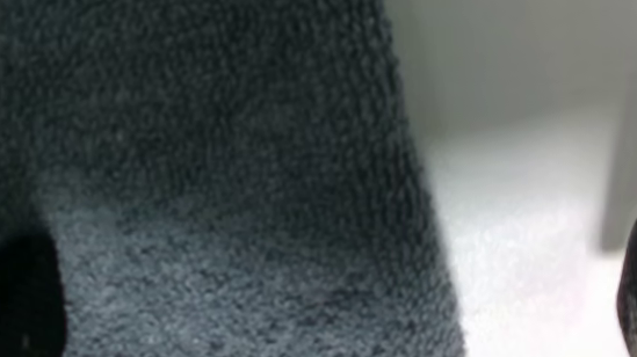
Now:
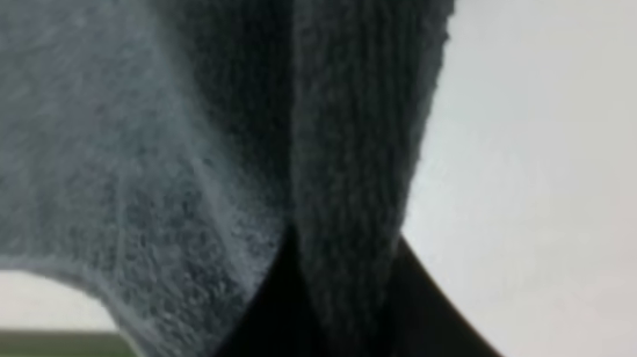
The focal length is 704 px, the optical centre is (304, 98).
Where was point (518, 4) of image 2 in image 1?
[564, 148]
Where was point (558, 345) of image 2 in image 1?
out of view
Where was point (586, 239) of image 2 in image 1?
out of view
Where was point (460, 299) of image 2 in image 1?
out of view
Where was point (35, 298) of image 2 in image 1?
out of view
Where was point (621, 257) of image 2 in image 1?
out of view
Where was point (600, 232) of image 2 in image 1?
out of view
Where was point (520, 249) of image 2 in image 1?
out of view
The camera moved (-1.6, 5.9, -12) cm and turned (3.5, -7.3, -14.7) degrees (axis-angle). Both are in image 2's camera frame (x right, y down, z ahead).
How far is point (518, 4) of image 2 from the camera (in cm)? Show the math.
In image 1: (564, 148)
Lens distortion: small
With the camera's turn undone = (564, 148) rotated by (-3.5, 7.3, 14.7) degrees = (645, 276)
Shift in y = 276 − 4 = 272 px
Pixels from centre = 276 − 98 = 178 px
Depth = (focal length × move down − pixels from centre × move ahead) ÷ shift = (704 × 5.9 − 178 × (-12)) ÷ 272 = (4153.6 − (-2136)) ÷ 272 = 6289.6 ÷ 272 = 23.1 cm
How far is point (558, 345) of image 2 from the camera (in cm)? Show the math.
In image 1: out of view, so can't triangulate
Estimated depth ≈ 26.8 cm
